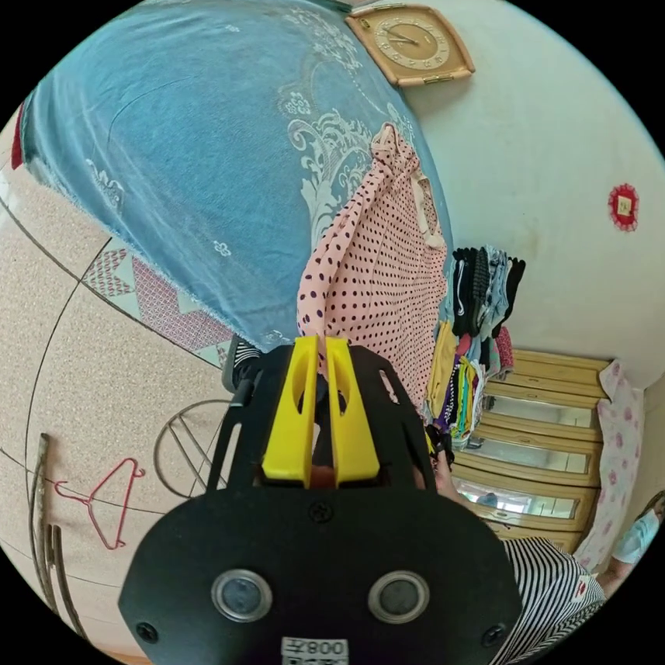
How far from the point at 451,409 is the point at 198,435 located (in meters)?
1.262

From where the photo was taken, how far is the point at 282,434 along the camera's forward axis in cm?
6.7

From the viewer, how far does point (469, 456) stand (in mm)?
1547

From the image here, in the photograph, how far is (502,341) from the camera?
1.458 meters

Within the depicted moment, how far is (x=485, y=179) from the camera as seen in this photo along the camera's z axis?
0.809m

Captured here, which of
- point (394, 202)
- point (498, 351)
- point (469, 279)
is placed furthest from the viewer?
point (498, 351)

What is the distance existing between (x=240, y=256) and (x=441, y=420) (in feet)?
3.971

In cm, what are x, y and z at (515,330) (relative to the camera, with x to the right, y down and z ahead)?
(169.5, -5.0, 161.3)

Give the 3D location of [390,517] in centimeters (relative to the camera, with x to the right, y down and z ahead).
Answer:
(1.6, 4.7, 4.3)

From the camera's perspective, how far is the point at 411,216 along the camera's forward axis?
55.2 cm

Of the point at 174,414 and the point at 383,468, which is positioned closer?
the point at 383,468

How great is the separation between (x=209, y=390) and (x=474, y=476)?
2156 mm

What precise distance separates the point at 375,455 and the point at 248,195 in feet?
0.816

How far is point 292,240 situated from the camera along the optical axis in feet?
0.810

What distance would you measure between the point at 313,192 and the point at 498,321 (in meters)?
1.182

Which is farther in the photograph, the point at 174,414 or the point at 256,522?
the point at 174,414

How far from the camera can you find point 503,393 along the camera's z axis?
5.360 feet

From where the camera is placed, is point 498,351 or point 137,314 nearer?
point 137,314

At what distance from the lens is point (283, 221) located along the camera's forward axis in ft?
0.760

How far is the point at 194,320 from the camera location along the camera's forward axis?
2.241 ft

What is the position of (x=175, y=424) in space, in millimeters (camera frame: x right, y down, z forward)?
(-585, 338, 636)

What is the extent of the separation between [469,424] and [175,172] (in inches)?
54.28

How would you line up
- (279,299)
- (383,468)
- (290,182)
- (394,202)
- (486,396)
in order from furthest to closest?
1. (486,396)
2. (394,202)
3. (279,299)
4. (290,182)
5. (383,468)
